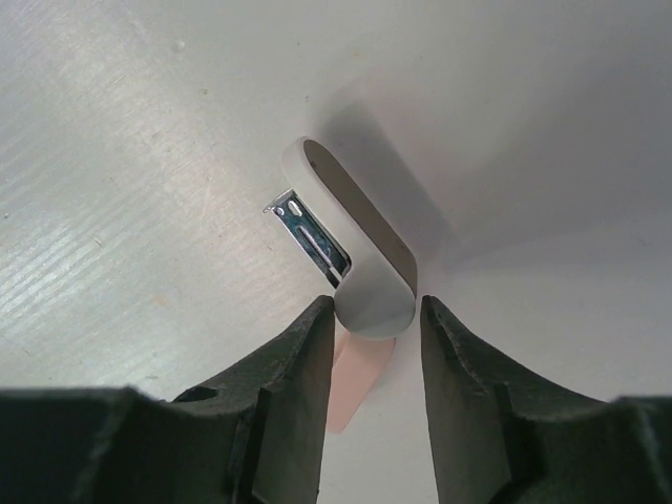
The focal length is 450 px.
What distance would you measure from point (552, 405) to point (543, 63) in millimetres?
106

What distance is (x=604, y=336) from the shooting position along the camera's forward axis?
161mm

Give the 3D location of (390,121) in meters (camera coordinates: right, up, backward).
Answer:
(0.017, 0.041, -0.142)

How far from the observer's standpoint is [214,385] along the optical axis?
81 mm

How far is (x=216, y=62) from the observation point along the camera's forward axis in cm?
14.3

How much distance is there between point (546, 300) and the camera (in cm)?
15.9

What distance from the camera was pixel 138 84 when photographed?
151mm

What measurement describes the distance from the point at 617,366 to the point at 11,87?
238 mm

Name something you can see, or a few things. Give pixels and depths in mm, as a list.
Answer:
- small white stapler [361, 247]: 127 mm

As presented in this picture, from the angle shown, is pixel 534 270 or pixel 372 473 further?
pixel 372 473

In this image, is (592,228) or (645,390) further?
(645,390)

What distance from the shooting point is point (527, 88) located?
0.131 metres

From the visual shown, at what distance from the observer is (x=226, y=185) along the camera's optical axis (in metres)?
0.160

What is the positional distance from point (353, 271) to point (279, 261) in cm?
4.7

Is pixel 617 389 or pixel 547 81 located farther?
pixel 617 389

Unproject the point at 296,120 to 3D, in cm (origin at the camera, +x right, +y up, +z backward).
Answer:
(-1.2, 4.2, -14.7)

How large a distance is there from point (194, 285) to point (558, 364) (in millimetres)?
146

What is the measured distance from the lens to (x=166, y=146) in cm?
15.8
